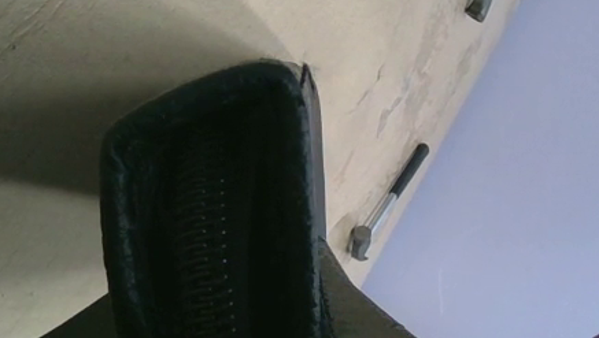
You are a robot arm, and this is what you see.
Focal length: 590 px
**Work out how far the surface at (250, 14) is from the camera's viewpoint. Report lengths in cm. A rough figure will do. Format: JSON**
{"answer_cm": 23}

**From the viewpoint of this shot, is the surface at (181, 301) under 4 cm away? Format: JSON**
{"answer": false}

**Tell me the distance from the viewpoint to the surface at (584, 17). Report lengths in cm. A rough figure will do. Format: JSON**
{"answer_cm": 86}

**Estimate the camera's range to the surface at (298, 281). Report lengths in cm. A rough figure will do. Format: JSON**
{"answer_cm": 8}

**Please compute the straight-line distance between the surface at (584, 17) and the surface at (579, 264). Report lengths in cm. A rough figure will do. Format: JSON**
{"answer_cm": 36}

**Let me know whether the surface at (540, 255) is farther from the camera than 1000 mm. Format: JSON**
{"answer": false}

